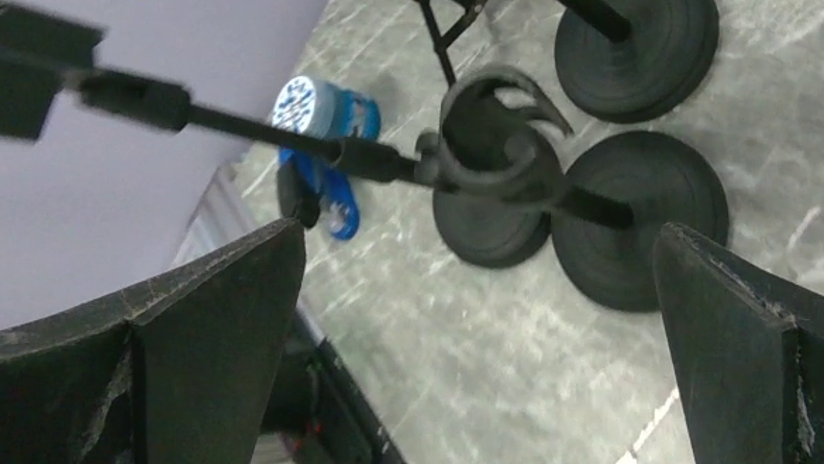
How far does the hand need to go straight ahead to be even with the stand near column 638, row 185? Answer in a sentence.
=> I'd say 14.3 cm.
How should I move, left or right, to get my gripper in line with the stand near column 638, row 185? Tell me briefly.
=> Right, as far as I can tell.
